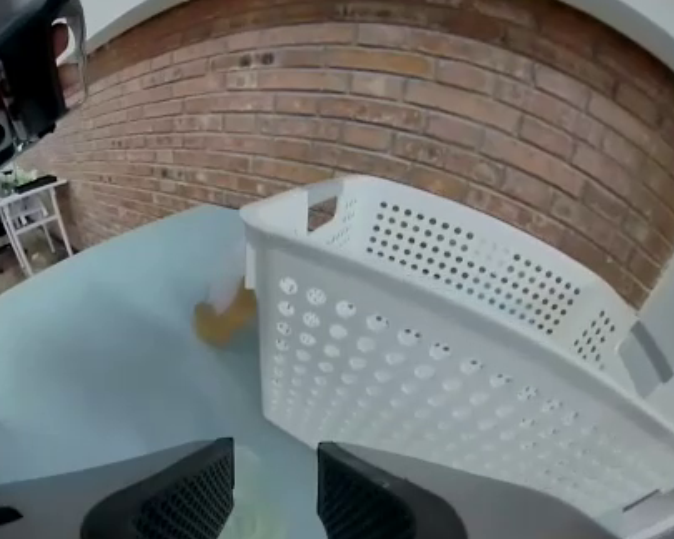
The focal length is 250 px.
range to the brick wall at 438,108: 0.519 m.
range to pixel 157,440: 0.170 m.
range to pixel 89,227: 1.305 m.
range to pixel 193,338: 0.299 m.
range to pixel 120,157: 0.906 m.
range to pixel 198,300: 0.373 m.
